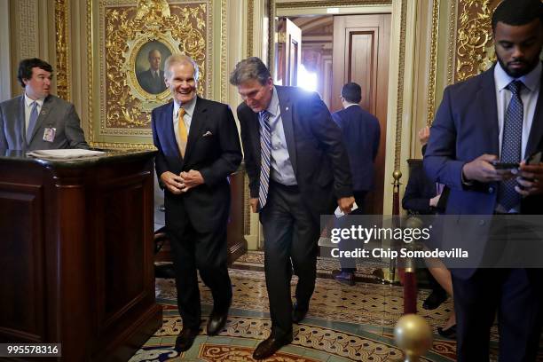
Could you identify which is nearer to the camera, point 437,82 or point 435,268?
point 435,268

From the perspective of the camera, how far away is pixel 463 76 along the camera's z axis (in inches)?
183

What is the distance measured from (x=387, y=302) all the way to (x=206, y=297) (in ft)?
4.71

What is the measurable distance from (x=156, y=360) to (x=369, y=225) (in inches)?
130

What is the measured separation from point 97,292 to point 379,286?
258 cm

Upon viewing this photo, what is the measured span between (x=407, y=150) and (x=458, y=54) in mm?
1029

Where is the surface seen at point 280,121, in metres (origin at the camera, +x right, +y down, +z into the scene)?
(0.06, -0.35, 2.87)

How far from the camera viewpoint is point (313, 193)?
287cm

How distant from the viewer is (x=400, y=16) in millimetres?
4781

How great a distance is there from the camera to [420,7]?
4.72 meters

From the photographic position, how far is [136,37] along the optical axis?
18.3 feet

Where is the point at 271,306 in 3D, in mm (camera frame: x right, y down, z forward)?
(-3, 760, 2904)

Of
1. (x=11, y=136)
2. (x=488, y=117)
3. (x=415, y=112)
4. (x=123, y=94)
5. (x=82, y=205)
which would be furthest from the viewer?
(x=123, y=94)

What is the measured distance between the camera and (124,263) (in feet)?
9.09

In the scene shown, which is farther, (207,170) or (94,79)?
(94,79)

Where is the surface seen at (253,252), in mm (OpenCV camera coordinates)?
(-201, 789, 5301)

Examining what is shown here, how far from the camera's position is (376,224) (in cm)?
552

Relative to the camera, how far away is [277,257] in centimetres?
286

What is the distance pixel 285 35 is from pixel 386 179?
2078 mm

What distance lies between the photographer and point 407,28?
475 centimetres

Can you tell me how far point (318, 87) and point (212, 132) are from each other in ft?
24.9

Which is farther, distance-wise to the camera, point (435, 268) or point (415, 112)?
point (415, 112)

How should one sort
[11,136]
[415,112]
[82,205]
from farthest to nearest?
[415,112], [11,136], [82,205]
